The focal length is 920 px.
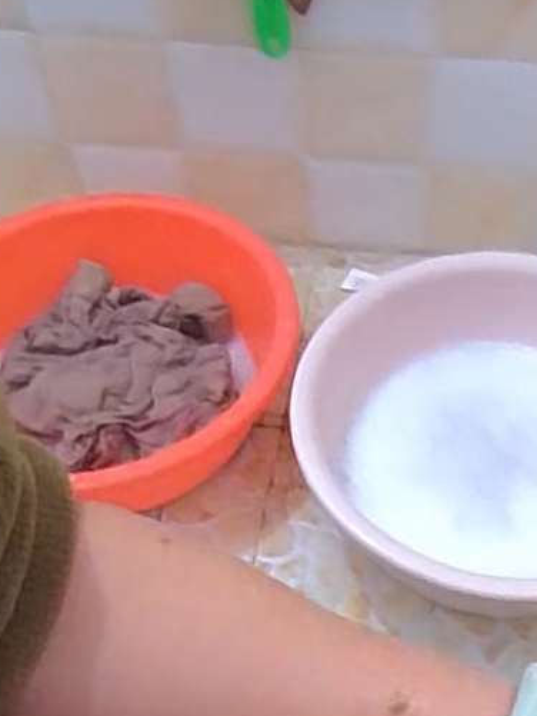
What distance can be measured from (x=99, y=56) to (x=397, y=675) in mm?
919

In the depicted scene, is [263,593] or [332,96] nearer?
[263,593]

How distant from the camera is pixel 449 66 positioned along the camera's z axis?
0.988 meters

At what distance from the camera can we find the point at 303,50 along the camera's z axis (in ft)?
3.341

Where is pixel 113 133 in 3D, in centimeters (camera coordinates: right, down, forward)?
(-18.5, -27.4, 115.7)

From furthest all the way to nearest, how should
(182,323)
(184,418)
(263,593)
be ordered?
(182,323), (184,418), (263,593)

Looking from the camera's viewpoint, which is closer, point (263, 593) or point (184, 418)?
point (263, 593)

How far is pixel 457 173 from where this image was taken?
3.593 ft

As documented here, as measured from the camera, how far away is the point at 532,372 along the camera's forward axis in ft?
3.220

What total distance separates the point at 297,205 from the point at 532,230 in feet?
0.989

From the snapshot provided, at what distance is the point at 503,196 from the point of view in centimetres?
110.3

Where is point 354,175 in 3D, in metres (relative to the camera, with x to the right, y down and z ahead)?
(0.109, -0.227, 1.134)

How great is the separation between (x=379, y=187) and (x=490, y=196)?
139 mm

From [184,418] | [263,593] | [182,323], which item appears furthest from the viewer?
[182,323]

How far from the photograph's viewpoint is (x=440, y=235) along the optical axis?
1.164 metres

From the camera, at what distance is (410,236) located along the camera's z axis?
1.176 metres

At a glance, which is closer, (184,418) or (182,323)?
(184,418)

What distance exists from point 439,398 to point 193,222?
34.5 centimetres

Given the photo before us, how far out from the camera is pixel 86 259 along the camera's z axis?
3.631 feet

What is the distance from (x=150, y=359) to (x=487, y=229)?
0.452 m

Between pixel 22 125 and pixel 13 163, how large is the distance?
7.0cm

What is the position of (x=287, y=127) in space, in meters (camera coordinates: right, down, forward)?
(0.026, -0.276, 1.108)

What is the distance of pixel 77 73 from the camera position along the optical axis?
1093 millimetres
